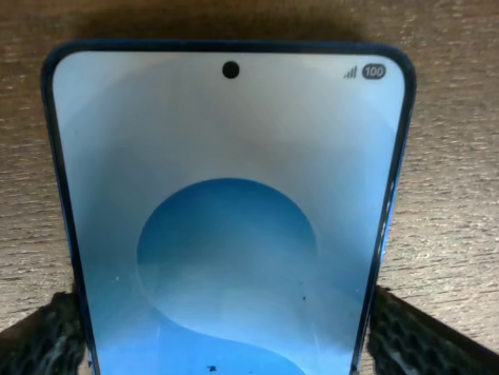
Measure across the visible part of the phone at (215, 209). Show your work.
Physical size ≈ 7.6 cm
Endpoints: (63, 209), (391, 209)
Size in pixels = 391 - 63 = 328 px
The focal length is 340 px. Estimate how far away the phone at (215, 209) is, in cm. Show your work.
Depth = focal length × physical size / size in pixels = 340 × 7.6 / 328 = 7.9 cm
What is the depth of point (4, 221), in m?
0.089
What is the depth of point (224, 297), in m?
0.086
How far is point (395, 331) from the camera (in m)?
0.083
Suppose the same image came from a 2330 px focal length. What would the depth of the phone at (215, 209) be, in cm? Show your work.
Depth = focal length × physical size / size in pixels = 2330 × 7.6 / 328 = 54.0 cm
